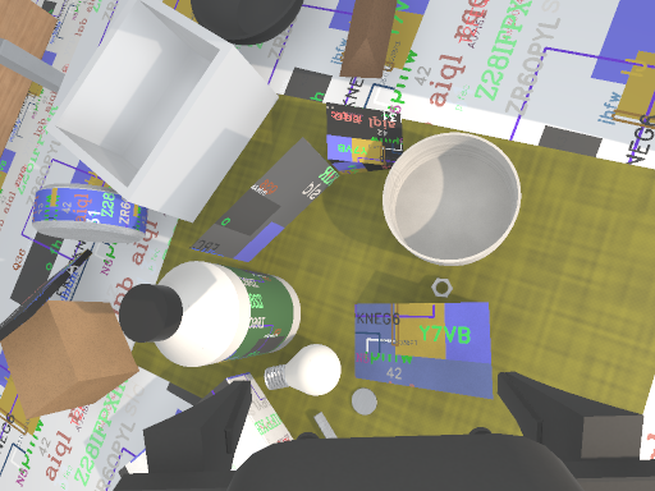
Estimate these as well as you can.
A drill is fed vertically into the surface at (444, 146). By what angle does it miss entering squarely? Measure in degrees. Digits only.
88

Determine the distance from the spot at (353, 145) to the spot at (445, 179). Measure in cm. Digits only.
7.3

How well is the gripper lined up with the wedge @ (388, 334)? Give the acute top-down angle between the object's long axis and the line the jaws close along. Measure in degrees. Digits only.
3

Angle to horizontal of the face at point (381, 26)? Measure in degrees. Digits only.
90

